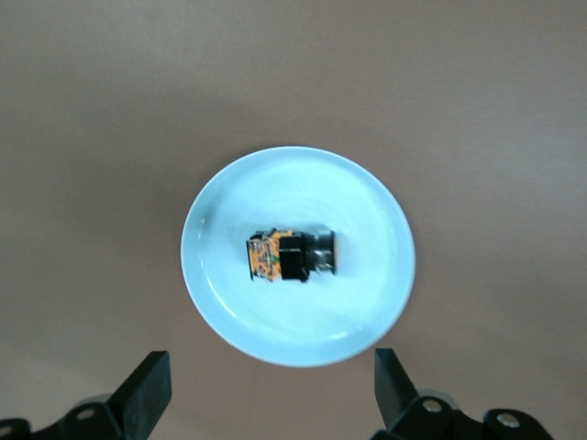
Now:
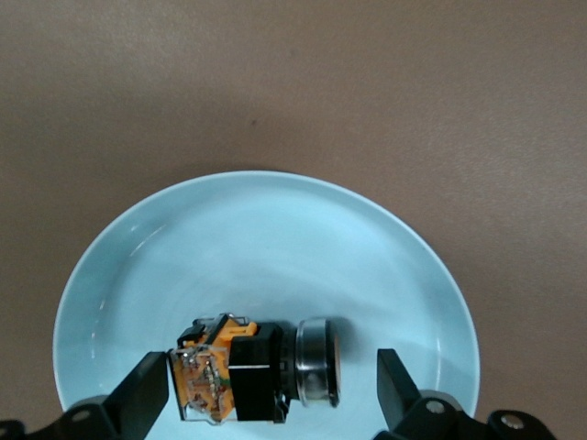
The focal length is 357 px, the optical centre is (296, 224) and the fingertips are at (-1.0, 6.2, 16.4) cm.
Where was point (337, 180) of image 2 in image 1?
[341, 152]
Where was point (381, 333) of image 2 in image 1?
[361, 241]
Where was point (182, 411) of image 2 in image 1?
[252, 275]
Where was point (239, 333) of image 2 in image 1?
[284, 234]
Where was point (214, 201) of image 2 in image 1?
[269, 164]
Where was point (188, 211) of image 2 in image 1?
[254, 169]
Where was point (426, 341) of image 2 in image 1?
[386, 248]
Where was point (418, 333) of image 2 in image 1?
[382, 243]
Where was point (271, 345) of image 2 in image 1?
[301, 240]
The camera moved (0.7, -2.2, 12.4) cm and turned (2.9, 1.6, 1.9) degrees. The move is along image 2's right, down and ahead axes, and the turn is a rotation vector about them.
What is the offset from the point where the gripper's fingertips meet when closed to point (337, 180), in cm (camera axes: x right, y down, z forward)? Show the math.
Same point in image 1: (341, 152)
Lens distortion: small, but there's too little parallax to triangulate reliably
Depth by eye ~ 15.2 cm
Right of the camera = (x - centre x) * depth / focal length = (337 - 296) * 15.2 / 357 = 1.7 cm
Down from the camera = (y - centre y) * depth / focal length = (180 - 224) * 15.2 / 357 = -1.9 cm
From the fingertips = (right, down, depth) - fingertips = (1.7, -1.9, 15.2) - (-1.0, 6.2, 16.4) = (2.7, -8.1, -1.2) cm
Is that point where the fingertips would close? no
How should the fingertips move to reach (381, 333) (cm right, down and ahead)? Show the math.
Same point in image 1: (361, 241)
Lens distortion: small
Without the rotation = (361, 241) rotated by (-2.9, -1.6, -1.9) degrees = (352, 257)
Parallax in y = 257 - 333 = -76 px
Pixels from centre = 257 - 224 = 33 px
Depth = (focal length * move down - pixels from centre * move ahead) / parallax = (357 * (-2.2) - 33 * 12.4) / (-76) = (-785.4 - 409.2) / (-76) = -1194.6 / (-76) = 15.7 cm
Right of the camera = (x - centre x) * depth / focal length = (381 - 296) * 15.7 / 357 = 3.7 cm
Down from the camera = (y - centre y) * depth / focal length = (333 - 224) * 15.7 / 357 = 4.8 cm
From the fingertips = (right, down, depth) - fingertips = (3.7, 4.8, 15.7) - (-1.0, 6.2, 16.4) = (4.7, -1.4, -0.7) cm
Is that point where the fingertips would close? maybe
